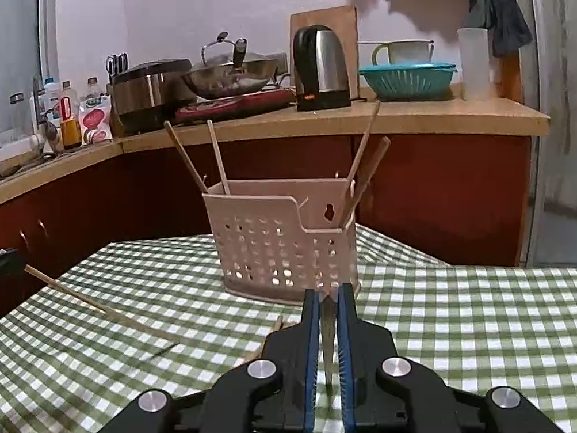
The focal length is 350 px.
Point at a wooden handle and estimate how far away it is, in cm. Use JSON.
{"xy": [216, 147], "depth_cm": 47.1}
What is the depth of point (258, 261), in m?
0.431
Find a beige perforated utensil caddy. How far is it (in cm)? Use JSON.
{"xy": [276, 243], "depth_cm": 40.9}
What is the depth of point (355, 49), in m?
1.130
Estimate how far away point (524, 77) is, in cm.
108.5
